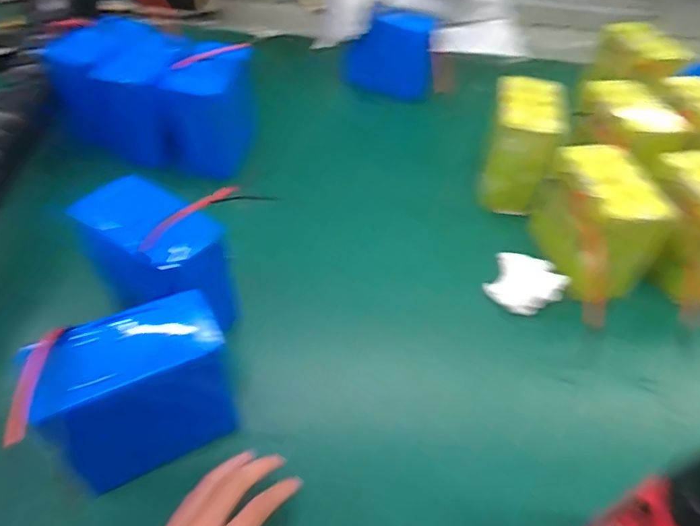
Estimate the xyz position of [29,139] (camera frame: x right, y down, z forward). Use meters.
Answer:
(-0.421, -0.163, 0.694)

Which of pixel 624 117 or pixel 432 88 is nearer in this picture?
pixel 624 117

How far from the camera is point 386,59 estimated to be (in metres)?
0.864

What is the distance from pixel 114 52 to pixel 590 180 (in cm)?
64.8

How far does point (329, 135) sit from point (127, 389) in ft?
1.433

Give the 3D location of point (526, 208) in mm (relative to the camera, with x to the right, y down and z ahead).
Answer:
(257, -80, 734)

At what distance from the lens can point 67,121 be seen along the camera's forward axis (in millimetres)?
713

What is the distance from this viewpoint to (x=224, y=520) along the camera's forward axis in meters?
0.416

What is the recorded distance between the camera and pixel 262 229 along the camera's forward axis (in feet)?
2.436

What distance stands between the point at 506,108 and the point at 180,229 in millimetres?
465

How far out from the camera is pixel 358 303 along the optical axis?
815mm

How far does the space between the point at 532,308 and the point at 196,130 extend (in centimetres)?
55.2

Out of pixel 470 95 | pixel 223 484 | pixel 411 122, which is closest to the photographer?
pixel 223 484

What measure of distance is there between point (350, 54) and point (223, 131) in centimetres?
27.6

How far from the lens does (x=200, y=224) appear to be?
19.23 inches

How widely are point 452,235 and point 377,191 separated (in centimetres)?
13.8

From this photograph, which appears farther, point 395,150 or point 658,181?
point 395,150

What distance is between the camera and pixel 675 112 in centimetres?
69.1

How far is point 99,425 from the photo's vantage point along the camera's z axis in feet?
1.955

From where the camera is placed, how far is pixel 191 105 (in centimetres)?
77.6

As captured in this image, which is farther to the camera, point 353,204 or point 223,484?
point 353,204

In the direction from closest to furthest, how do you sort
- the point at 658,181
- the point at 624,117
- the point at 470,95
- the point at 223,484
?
the point at 223,484 → the point at 658,181 → the point at 624,117 → the point at 470,95

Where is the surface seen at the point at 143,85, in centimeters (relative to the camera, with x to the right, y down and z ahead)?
(-29.2, -25.2, 74.0)
